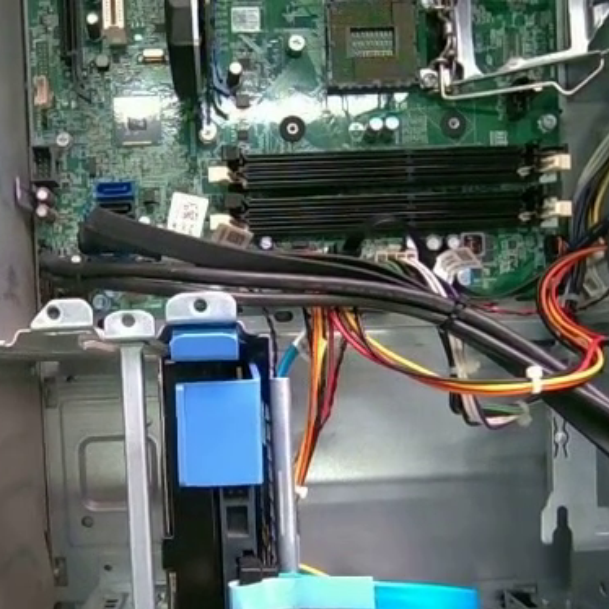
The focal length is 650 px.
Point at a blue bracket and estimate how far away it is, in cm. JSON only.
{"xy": [362, 595], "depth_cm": 15.5}
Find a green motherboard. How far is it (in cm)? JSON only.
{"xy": [113, 121], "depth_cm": 29.5}
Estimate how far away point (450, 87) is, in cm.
29.2
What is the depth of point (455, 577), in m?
0.322
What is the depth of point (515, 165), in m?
0.291
